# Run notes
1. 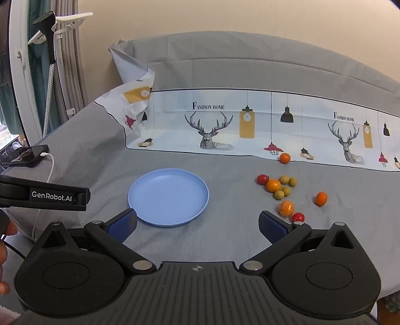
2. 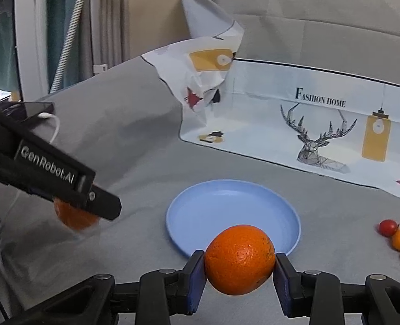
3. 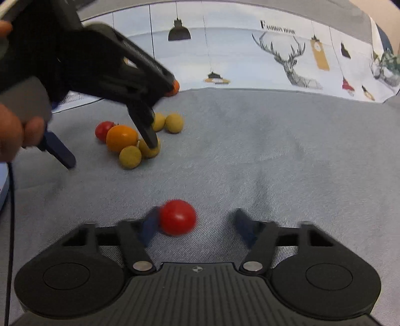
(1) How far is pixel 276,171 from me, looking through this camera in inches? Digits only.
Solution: 7.6
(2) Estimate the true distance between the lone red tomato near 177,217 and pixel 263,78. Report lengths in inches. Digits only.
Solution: 16.3
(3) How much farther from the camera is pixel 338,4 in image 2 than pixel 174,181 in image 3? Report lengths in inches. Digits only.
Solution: 16.1
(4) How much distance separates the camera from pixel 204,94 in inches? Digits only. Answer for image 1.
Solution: 27.5
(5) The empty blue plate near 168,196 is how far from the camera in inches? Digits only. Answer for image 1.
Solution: 18.2
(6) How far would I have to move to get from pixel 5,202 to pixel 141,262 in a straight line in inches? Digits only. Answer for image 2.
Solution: 7.7
